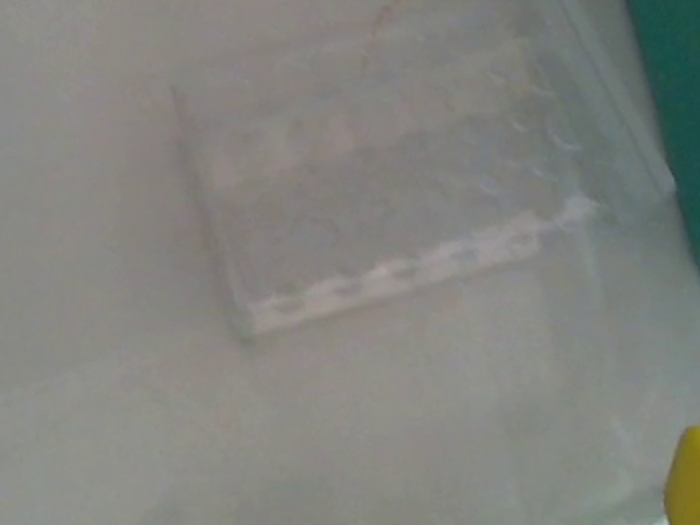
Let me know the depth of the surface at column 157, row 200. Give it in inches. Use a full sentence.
The surface at column 157, row 200 lies at roughly 10.1 in from the camera.
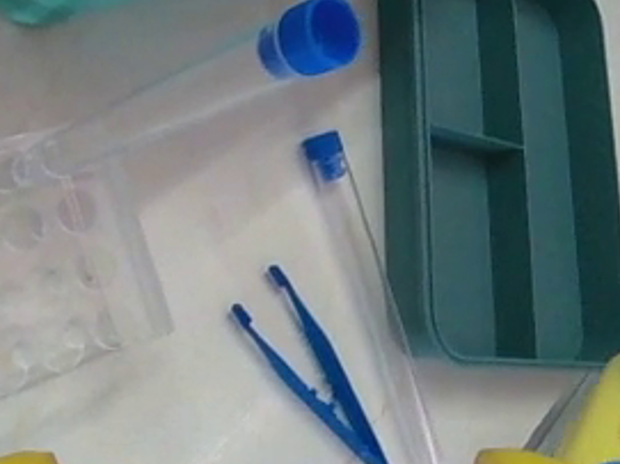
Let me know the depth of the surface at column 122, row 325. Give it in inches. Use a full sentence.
The surface at column 122, row 325 lies at roughly 11.9 in from the camera.
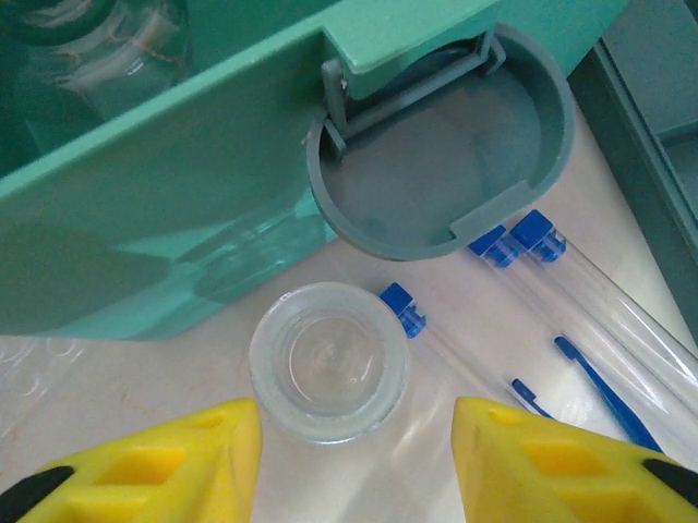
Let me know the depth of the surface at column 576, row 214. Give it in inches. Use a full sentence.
The surface at column 576, row 214 lies at roughly 7.2 in from the camera.
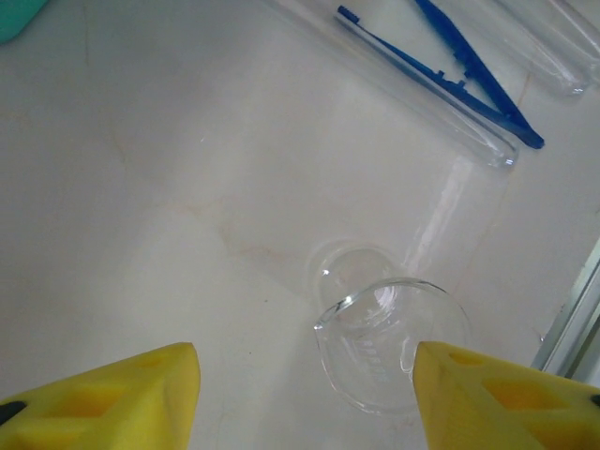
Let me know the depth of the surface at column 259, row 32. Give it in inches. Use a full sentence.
The surface at column 259, row 32 lies at roughly 6.1 in from the camera.
